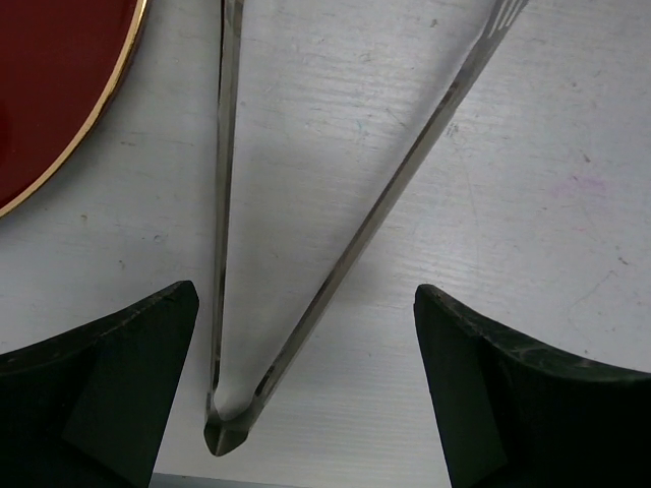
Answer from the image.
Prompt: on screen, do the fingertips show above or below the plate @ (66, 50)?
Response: The fingertips appear below the plate @ (66, 50) in the photo.

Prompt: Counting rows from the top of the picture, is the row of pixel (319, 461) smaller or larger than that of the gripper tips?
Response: The row number is larger for pixel (319, 461).

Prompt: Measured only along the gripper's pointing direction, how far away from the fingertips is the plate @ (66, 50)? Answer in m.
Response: 0.082 meters in the pointing direction.

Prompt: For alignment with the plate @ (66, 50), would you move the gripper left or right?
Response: Should be left.

